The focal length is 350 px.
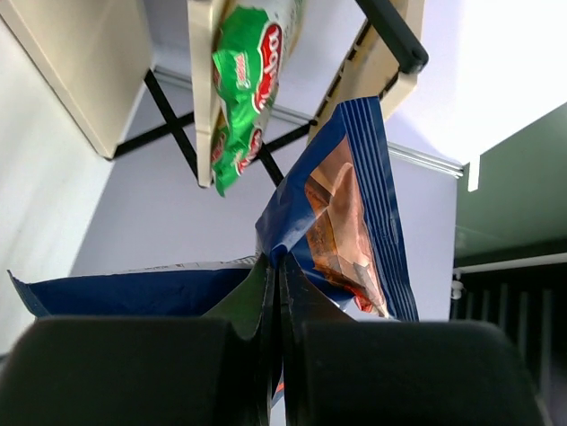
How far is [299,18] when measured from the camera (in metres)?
0.45

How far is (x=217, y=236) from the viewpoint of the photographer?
0.89m

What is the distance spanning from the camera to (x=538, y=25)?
0.62m

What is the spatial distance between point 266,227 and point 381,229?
0.155 ft

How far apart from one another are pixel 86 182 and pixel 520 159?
4.684ft

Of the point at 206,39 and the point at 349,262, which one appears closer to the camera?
the point at 349,262

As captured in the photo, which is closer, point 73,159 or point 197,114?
point 197,114

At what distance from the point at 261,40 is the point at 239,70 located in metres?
0.04

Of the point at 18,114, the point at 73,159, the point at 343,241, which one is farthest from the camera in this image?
the point at 73,159

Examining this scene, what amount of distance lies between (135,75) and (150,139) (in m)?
0.13

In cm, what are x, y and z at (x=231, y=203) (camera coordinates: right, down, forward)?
(-13.5, -2.4, 91.8)

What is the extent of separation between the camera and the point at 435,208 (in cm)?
103.3

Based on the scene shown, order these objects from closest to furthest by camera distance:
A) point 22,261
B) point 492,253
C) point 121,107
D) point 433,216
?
point 22,261, point 121,107, point 433,216, point 492,253

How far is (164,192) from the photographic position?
0.89 metres

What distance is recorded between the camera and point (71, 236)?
2.267 feet

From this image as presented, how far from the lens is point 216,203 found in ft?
2.98

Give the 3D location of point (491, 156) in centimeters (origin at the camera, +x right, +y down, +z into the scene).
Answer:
(79.8, -21.5, 133.3)

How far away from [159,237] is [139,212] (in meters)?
0.08

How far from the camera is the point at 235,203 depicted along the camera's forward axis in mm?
919

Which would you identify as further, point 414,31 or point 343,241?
point 414,31

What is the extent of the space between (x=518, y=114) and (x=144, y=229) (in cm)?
94.5

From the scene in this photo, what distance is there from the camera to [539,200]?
153.1 cm

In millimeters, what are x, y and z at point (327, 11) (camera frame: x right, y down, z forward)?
(85, -385, 665)
